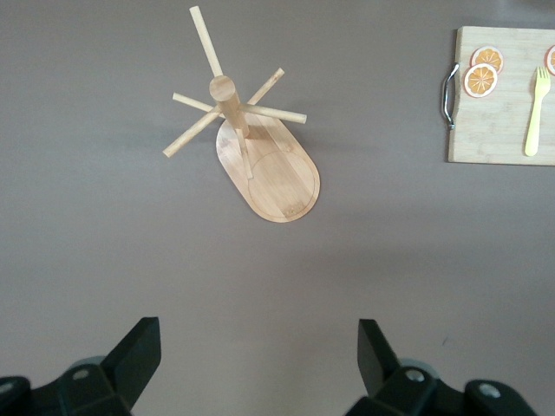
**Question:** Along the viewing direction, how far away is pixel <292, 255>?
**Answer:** It's 24.8 in away.

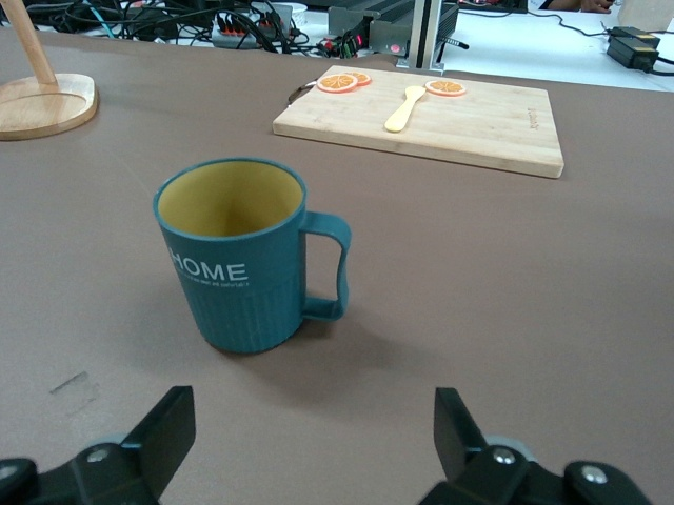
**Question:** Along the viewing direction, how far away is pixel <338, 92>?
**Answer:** It's 22.2 in away.

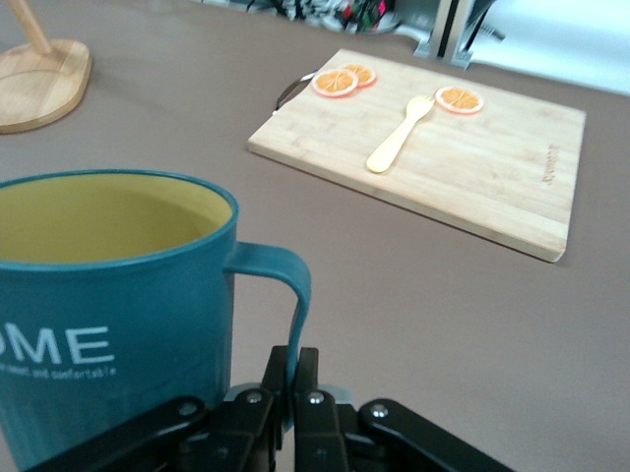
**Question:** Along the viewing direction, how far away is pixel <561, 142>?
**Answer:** It's 16.6 in away.

